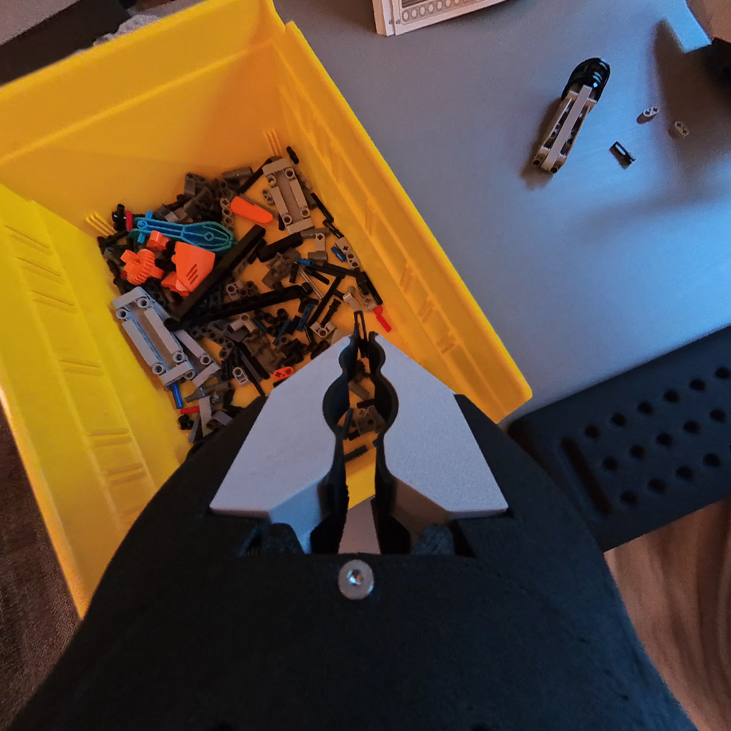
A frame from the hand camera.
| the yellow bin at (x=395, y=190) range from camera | 157 mm |
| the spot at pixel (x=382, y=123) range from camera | 282 mm |
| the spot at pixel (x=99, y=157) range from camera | 210 mm |
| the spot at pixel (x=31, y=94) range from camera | 171 mm |
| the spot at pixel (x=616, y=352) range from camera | 247 mm |
